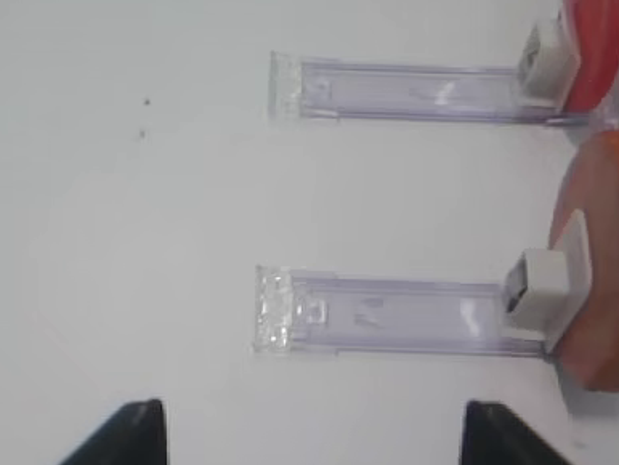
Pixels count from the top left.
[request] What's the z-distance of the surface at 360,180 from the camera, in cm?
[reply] 37.7
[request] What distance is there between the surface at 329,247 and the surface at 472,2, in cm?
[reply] 17.7
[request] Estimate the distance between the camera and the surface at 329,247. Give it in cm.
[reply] 35.7
